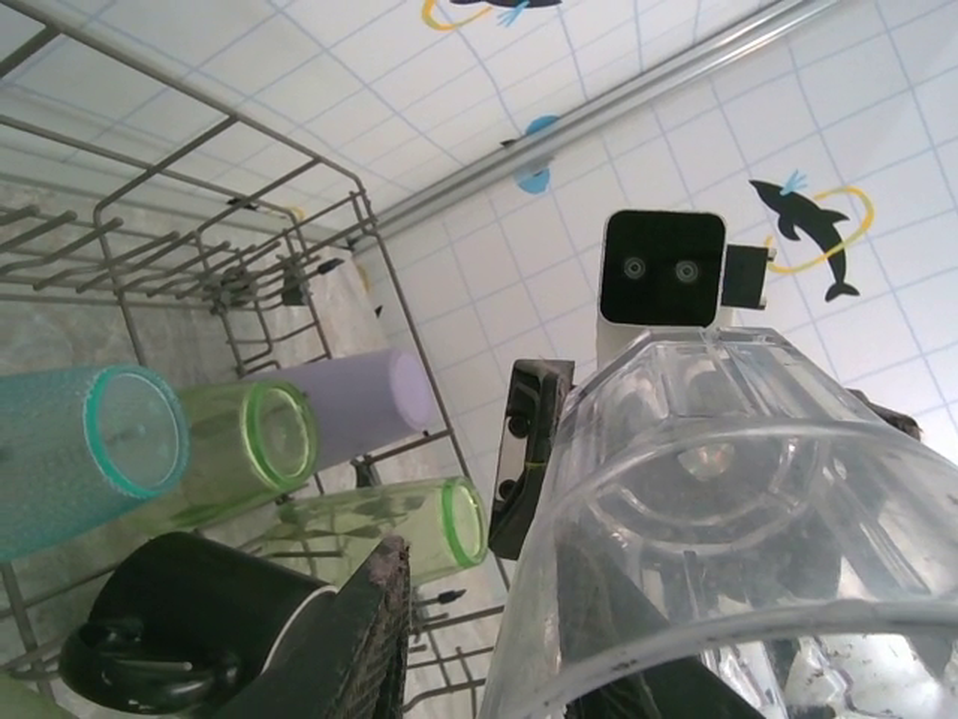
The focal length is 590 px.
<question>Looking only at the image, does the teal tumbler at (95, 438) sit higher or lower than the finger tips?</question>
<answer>Higher.</answer>
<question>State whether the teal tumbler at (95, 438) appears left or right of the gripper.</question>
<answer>Left.</answer>
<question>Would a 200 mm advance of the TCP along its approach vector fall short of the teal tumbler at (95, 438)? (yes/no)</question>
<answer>No.</answer>
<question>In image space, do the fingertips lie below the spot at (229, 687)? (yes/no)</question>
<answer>No.</answer>
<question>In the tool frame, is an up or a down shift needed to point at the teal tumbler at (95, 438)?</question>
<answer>Down.</answer>
